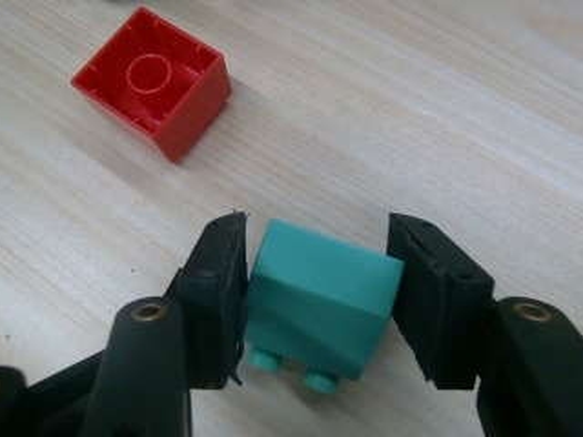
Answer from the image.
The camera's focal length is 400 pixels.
Prompt: The teal plastic building block at pixel <323, 281>: how wide? [cm] Reply in plain English.
Response: For the teal plastic building block at pixel <323, 281>, the width is 2.9 cm.

Prompt: Camera distance of the teal plastic building block at pixel <323, 281>? [cm] Reply in plain English.
Response: From the lens, the teal plastic building block at pixel <323, 281> is about 8.1 cm away.

